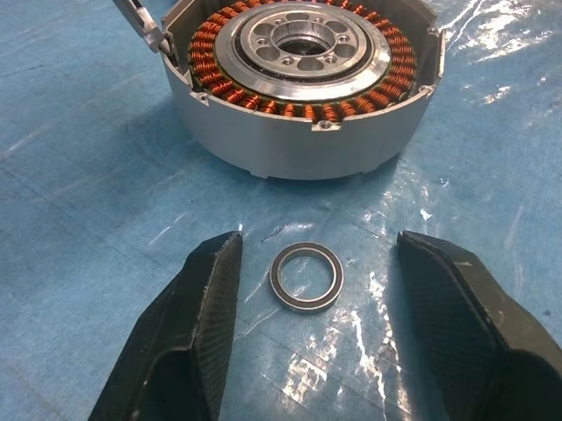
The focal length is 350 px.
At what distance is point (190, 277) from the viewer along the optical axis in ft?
0.27

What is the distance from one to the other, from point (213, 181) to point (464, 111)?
0.348ft

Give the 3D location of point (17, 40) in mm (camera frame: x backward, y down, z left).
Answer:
(-162, -82, 126)

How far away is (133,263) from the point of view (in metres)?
0.10

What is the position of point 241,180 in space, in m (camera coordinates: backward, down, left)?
(-0.118, -0.011, 0.014)

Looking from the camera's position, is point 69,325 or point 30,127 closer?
point 69,325

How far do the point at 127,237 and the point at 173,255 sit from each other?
0.02 meters

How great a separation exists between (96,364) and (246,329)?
37 millimetres

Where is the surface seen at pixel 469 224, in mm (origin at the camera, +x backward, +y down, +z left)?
(-110, 4, -60)

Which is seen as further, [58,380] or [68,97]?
[68,97]

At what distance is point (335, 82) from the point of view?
0.11 m

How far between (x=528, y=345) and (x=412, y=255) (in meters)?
0.04

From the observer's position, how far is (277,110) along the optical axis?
0.10 m

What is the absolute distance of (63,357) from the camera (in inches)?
3.29

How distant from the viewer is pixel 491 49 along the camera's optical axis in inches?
6.61

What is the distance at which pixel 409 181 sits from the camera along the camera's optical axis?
0.389 feet

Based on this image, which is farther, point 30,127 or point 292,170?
point 30,127

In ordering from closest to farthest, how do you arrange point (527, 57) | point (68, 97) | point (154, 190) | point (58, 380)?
1. point (58, 380)
2. point (154, 190)
3. point (68, 97)
4. point (527, 57)

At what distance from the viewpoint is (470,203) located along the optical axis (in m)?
0.12

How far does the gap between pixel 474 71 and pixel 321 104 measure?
9.9 centimetres

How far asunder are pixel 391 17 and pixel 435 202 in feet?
0.24

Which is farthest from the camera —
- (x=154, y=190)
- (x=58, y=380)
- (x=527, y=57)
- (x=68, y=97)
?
(x=527, y=57)

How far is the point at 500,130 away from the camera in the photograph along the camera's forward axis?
0.446 feet
